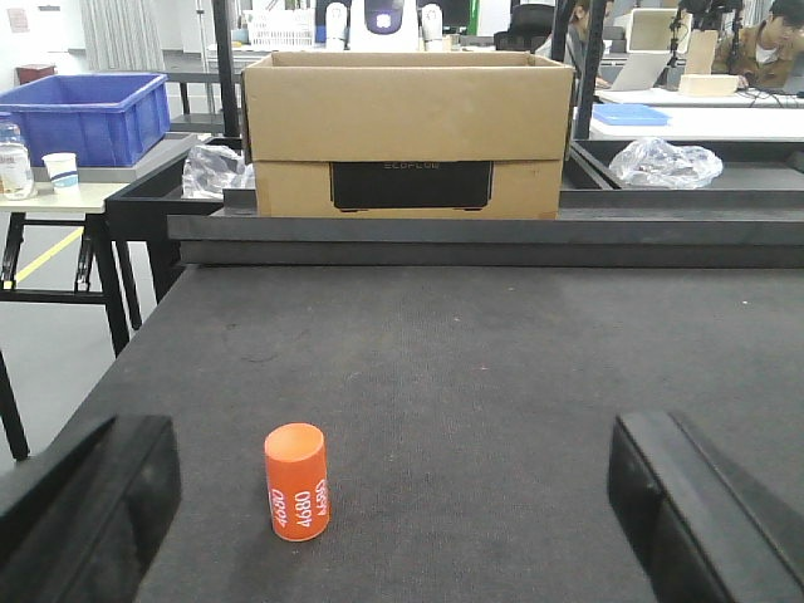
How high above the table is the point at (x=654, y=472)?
~32.0 cm

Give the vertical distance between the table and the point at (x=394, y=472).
~0.0 cm

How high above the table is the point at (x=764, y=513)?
~32.1 cm

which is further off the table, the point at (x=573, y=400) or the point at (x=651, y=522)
the point at (x=651, y=522)

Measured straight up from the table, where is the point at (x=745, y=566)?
~32.2 cm

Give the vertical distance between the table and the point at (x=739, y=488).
~32.0 cm

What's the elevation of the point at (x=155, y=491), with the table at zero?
~31.2 cm

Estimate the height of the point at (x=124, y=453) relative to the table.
~31.8 cm

